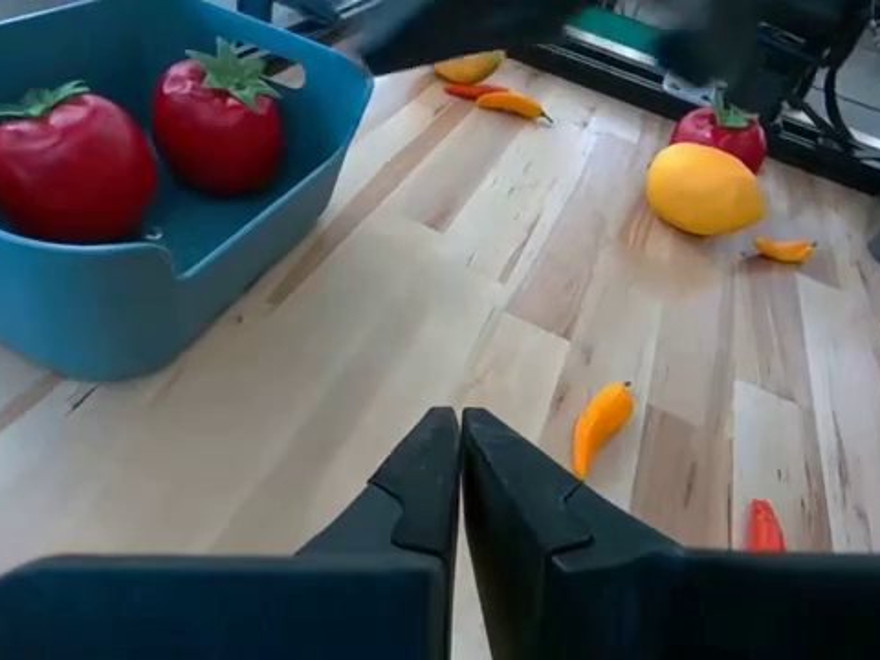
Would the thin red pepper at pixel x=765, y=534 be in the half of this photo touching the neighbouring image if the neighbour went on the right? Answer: yes
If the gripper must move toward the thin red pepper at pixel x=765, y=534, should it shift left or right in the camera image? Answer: right
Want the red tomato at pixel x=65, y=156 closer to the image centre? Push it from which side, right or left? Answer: left
